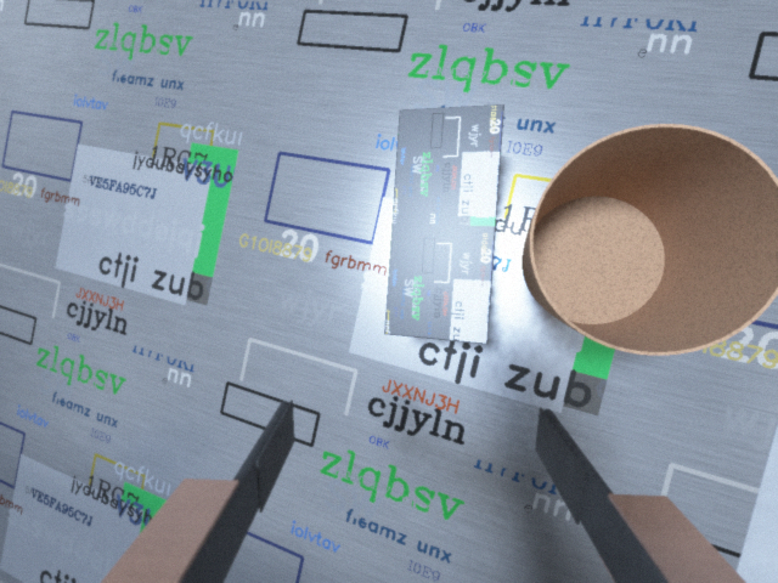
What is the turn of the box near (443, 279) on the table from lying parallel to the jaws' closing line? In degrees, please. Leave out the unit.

87

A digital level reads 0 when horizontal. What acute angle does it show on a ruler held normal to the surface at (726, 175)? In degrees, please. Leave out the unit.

2

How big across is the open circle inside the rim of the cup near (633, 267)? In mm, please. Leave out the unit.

92

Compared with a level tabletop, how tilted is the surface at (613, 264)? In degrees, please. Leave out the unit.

0

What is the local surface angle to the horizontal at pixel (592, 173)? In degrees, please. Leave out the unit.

87

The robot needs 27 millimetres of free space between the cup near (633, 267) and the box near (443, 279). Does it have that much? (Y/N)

N

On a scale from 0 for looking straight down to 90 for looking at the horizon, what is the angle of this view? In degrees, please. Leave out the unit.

14

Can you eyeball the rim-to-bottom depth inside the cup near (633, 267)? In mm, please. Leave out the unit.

93

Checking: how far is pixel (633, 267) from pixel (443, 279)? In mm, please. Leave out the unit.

129

